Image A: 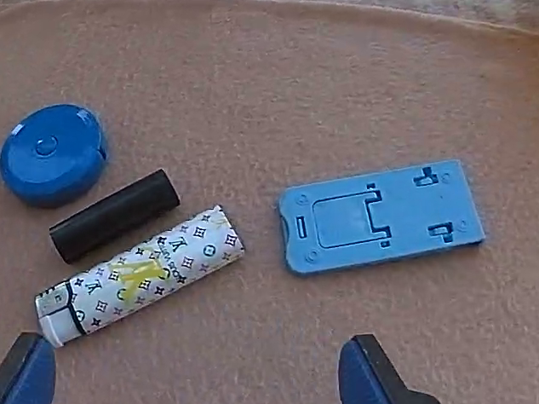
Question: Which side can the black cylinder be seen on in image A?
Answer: Left.

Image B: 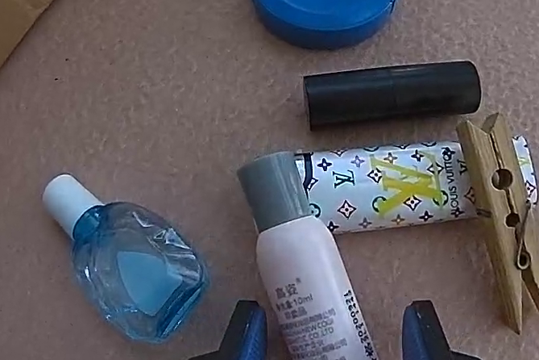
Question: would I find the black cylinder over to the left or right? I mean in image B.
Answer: Right.

